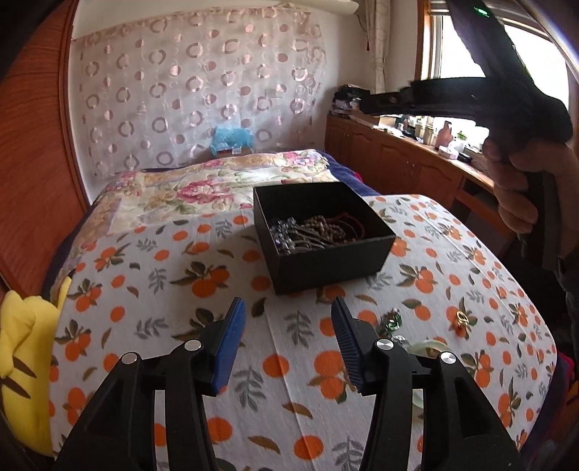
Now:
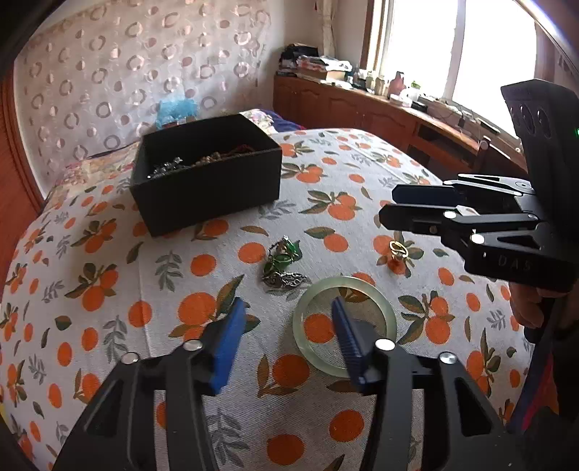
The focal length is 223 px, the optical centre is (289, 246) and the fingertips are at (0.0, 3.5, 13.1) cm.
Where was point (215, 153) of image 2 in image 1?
[320, 217]
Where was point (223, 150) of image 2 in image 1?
[327, 215]
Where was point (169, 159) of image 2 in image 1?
[280, 217]
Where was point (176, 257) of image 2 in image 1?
[304, 317]
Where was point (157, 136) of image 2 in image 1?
[267, 191]
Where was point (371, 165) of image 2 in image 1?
[440, 238]
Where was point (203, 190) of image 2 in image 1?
[335, 264]
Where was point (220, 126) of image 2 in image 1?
[325, 192]
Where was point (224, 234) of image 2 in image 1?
[343, 300]
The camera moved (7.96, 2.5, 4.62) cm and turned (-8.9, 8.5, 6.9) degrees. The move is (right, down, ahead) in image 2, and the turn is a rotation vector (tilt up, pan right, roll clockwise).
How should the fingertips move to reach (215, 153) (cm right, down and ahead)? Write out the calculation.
In image 1: (320, 217)
Lens distortion: too large to triangulate
Estimated depth ≈ 24.0 cm
Right of the camera ≈ -8.8 cm
Down from the camera ≈ -11.1 cm
Offset = (right, down, depth) - fingertips = (-8.8, -11.1, 24.0) - (0.0, 3.5, 13.1) = (-8.8, -14.6, 10.9) cm
Between the fingers? no
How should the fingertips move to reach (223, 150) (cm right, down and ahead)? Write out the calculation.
In image 1: (327, 215)
Lens distortion: too large to triangulate
Estimated depth ≈ 25.2 cm
Right of the camera ≈ -8.3 cm
Down from the camera ≈ -12.0 cm
Offset = (right, down, depth) - fingertips = (-8.3, -12.0, 25.2) - (0.0, 3.5, 13.1) = (-8.3, -15.5, 12.1) cm
Between the fingers? no
